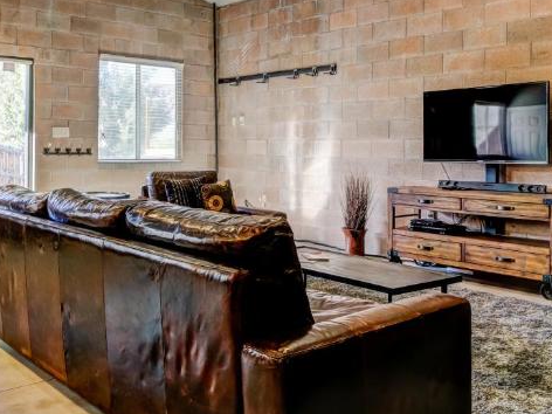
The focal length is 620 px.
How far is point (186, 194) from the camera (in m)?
5.512
